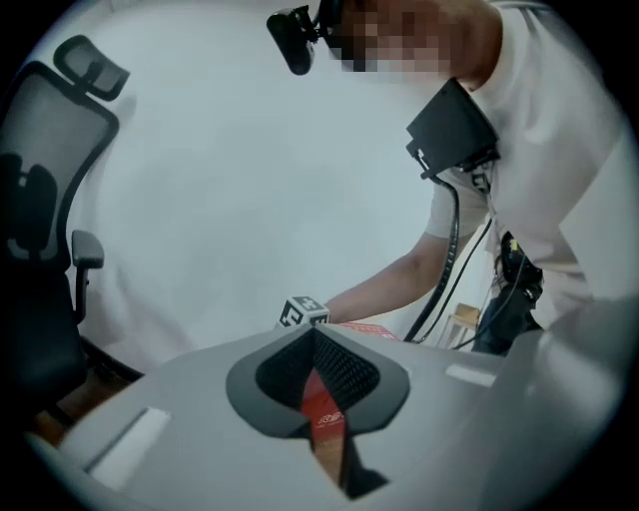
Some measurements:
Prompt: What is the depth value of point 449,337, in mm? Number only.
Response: 1221

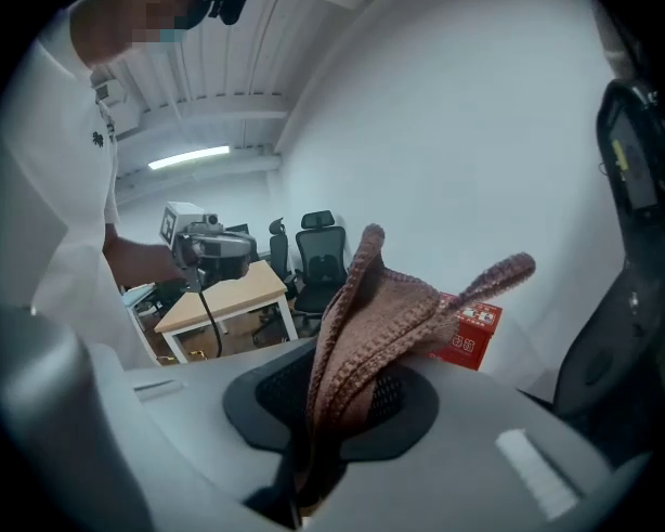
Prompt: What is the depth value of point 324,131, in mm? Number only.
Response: 1370

